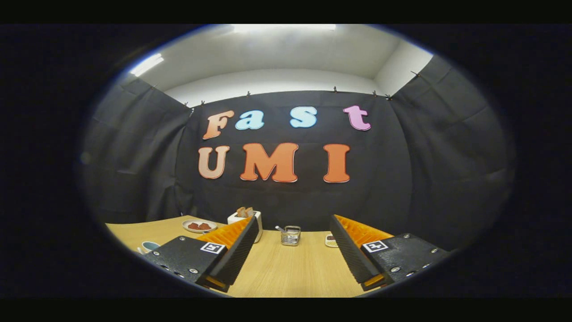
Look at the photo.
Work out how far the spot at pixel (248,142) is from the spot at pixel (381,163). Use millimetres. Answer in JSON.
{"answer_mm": 914}
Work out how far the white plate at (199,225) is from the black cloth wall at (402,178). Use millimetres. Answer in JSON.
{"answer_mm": 1396}
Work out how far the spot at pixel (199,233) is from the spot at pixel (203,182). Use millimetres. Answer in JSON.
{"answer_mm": 499}
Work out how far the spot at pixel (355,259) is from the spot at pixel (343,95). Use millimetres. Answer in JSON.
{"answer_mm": 1180}
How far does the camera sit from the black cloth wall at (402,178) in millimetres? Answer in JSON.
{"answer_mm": 775}
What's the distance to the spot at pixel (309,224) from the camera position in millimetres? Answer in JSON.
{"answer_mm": 843}
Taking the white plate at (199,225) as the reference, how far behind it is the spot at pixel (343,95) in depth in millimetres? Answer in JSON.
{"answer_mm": 194}
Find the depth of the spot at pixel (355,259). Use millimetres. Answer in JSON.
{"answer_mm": 72}
